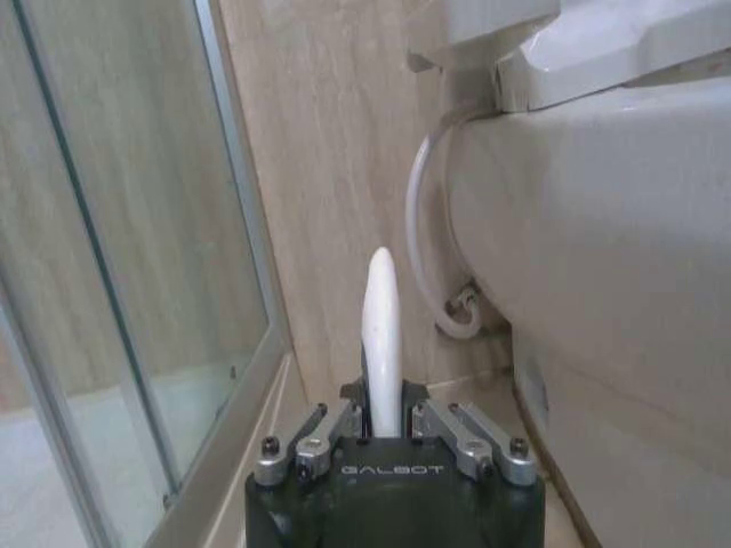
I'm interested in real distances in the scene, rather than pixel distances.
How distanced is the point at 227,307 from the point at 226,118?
0.259m

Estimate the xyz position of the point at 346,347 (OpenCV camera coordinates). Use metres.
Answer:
(-0.044, 0.093, 0.728)

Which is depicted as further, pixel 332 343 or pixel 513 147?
pixel 332 343

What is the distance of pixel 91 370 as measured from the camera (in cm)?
39.2

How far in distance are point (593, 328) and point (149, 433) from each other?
1.655 ft

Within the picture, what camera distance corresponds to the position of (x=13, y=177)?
0.323 meters

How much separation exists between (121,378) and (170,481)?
12.1 cm

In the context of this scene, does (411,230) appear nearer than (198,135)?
Yes

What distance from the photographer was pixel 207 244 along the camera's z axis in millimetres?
649

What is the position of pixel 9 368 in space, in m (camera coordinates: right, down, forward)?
(-0.297, 0.051, 0.304)

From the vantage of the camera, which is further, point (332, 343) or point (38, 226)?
point (332, 343)

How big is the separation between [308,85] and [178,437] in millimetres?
474

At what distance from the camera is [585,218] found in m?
0.265

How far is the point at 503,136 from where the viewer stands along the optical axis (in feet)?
1.145

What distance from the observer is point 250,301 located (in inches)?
28.14

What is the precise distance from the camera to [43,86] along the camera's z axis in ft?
1.199

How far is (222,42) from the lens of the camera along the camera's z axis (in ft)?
2.111

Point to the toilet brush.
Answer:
(383,338)
